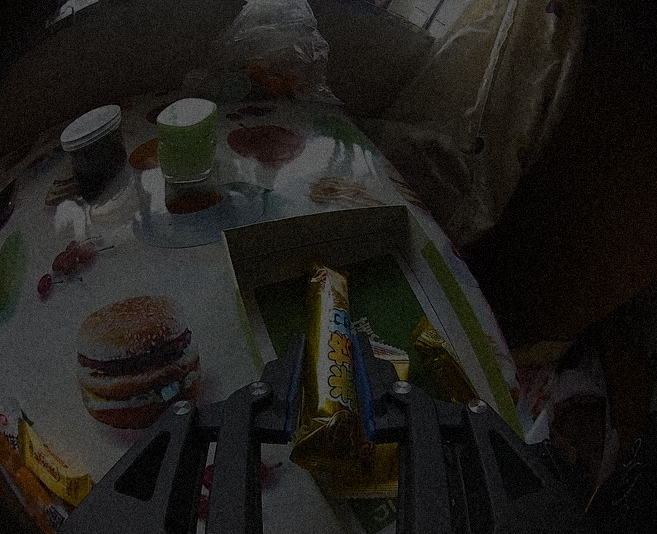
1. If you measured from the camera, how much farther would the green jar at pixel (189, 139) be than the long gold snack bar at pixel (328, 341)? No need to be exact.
Subtracting the depth of the long gold snack bar at pixel (328, 341) from that of the green jar at pixel (189, 139) gives 28mm.
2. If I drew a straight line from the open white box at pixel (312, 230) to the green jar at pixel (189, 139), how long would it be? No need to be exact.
Going straight from the open white box at pixel (312, 230) to the green jar at pixel (189, 139) covers 123mm.
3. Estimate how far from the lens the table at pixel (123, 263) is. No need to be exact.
The range from the camera to the table at pixel (123, 263) is 139mm.
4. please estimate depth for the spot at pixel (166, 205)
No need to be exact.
In this image, the depth of the spot at pixel (166, 205) is roughly 173mm.
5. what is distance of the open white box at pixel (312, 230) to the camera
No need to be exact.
The distance between the lens and the open white box at pixel (312, 230) is 171mm.
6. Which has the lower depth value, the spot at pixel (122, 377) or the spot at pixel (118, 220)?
Between the spot at pixel (122, 377) and the spot at pixel (118, 220), the one that comes first in depth is the spot at pixel (122, 377).
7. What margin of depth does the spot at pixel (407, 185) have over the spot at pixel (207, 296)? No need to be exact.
Along the optical axis, the spot at pixel (407, 185) is offset behind the spot at pixel (207, 296) by 134mm.
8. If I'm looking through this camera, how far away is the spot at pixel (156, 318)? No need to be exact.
The spot at pixel (156, 318) sits 131mm from the camera.
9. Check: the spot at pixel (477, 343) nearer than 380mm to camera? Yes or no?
Yes
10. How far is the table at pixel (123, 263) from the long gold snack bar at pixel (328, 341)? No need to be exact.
In the real scene, the table at pixel (123, 263) and the long gold snack bar at pixel (328, 341) are separated by 154mm, point to point.
